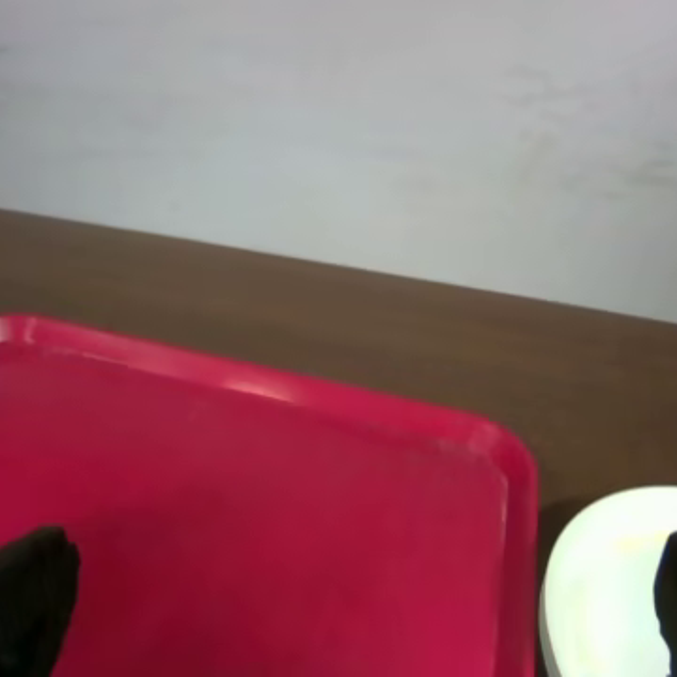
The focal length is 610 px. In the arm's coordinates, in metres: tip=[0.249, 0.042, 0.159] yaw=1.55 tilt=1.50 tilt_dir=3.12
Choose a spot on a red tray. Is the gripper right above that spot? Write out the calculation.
Red tray: pixel (296, 510)
Going straight down, the gripper lands: below the picture
Offset right in the picture ≈ -0.024 m
Offset up in the picture ≈ 0.177 m
Picture right, in the arm's axes = (cos(yaw), sin(yaw)) = (cos(1.55), sin(1.55)) = (0.021, 1.000)
Picture up, in the arm's axes = (-sin(yaw), cos(yaw)) = (-1.000, 0.021)
Move = offset right × picture right + offset up × picture up = -0.024 × (0.021, 1.000) + 0.177 × (-1.000, 0.021) = (-0.178, -0.020) m
Goal = tip + move = (0.249, 0.042) + (-0.178, -0.020) = (0.071, 0.022) m
Distance to move = √((-0.178)² + (-0.020)²) = 0.179 m
Lined up (within 0.02 m)? 0.179 ≥ 0.02, so no
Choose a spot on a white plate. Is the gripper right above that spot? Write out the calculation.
White plate: pixel (600, 636)
Going straight down, the gripper lands: below the picture
Offset right in the picture ≈ 0.118 m
Offset up in the picture ≈ 0.105 m
Picture right, in the arm's axes = (cos(yaw), sin(yaw)) = (cos(1.55), sin(1.55)) = (0.021, 1.000)
Picture up, in the arm's axes = (-sin(yaw), cos(yaw)) = (-1.000, 0.021)
Move = offset right × picture right + offset up × picture up = 0.118 × (0.021, 1.000) + 0.105 × (-1.000, 0.021) = (-0.103, 0.120) m
Goal = tip + move = (0.249, 0.042) + (-0.103, 0.120) = (0.146, 0.162) m
Distance to move = √((-0.103)² + 0.120²) = 0.158 m
Lined up (within 0.02 m)? 0.158 ≥ 0.02, so no
